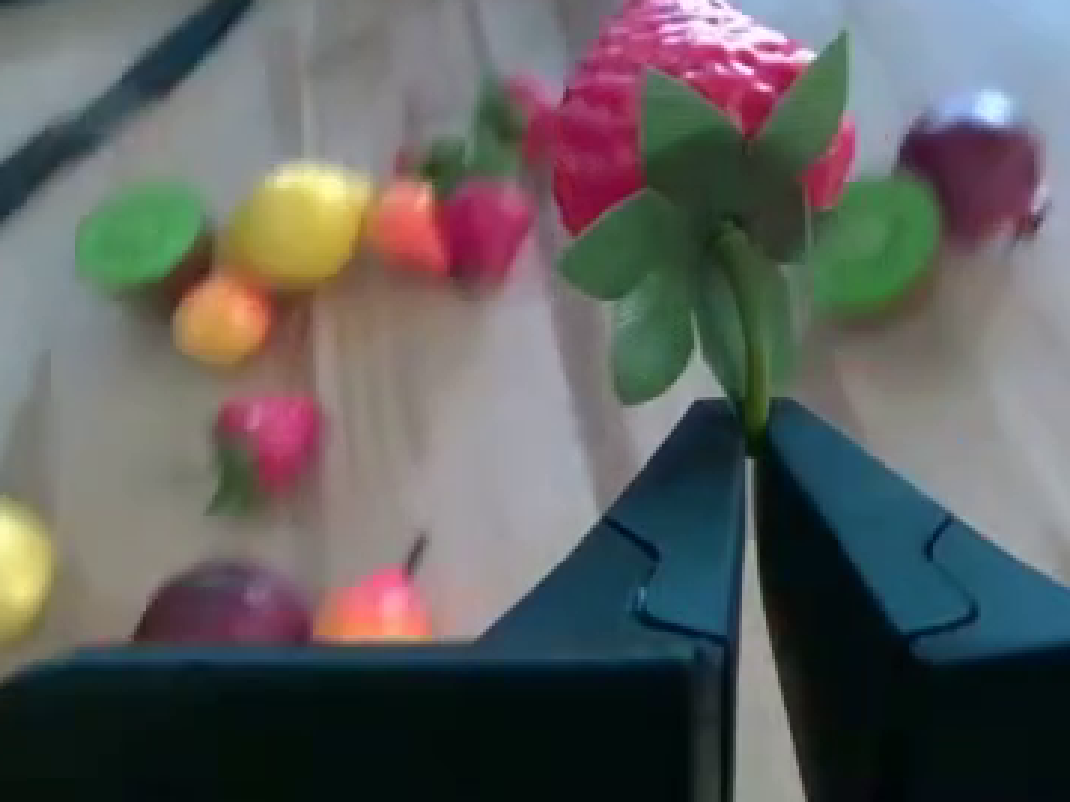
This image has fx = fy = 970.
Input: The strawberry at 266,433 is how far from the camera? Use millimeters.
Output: ~308 millimeters.
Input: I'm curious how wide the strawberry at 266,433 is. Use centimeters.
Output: ~3 centimeters.
